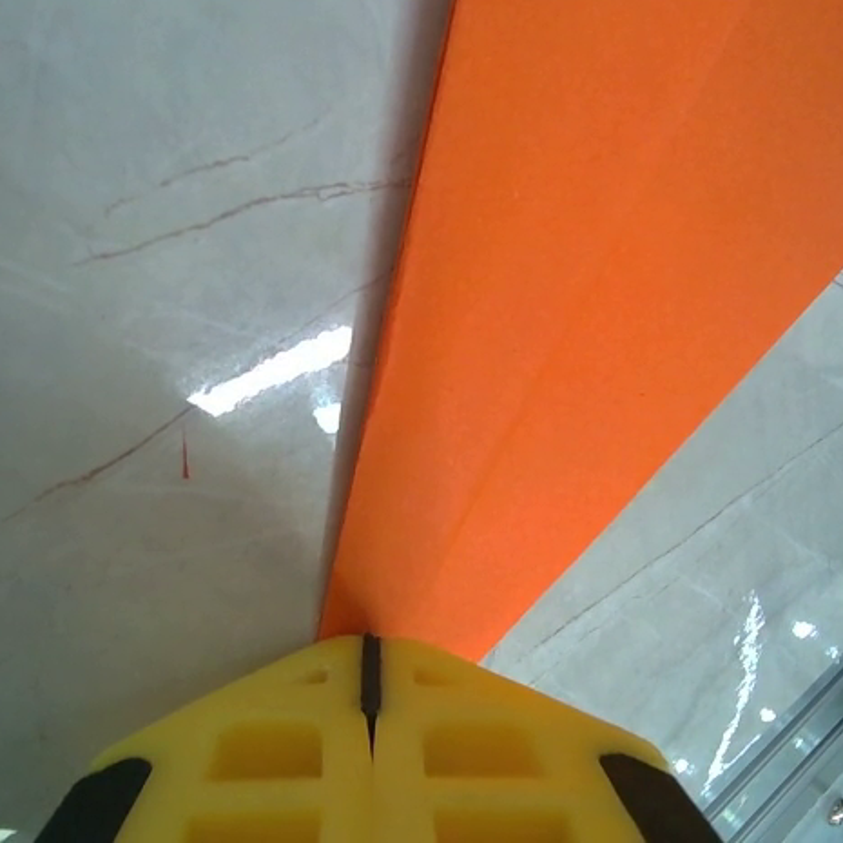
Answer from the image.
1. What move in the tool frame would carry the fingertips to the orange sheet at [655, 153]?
Right by 1.5 inches, then up by 2.4 inches, then forward by 1.3 inches.
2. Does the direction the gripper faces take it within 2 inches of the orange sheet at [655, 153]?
No.
